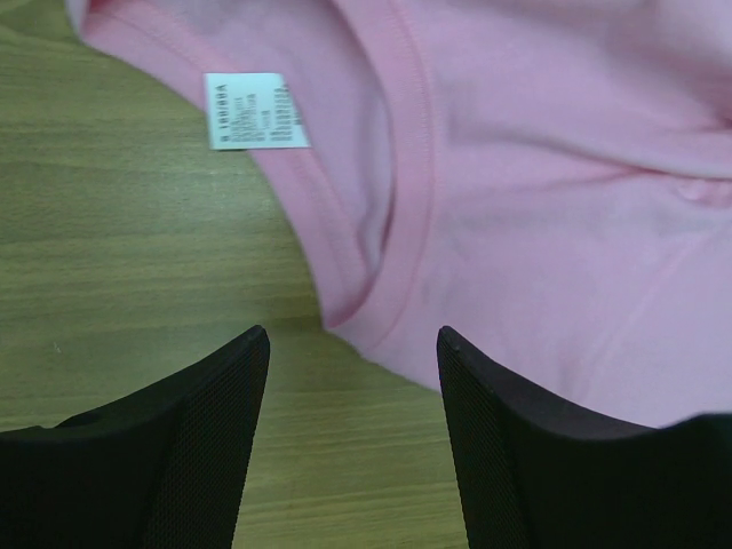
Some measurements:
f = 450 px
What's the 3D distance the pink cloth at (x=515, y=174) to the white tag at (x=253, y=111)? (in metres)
0.12
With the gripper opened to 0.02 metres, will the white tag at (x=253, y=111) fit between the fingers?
nope
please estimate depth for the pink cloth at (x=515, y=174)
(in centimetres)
21
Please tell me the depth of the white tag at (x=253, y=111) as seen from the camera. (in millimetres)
194
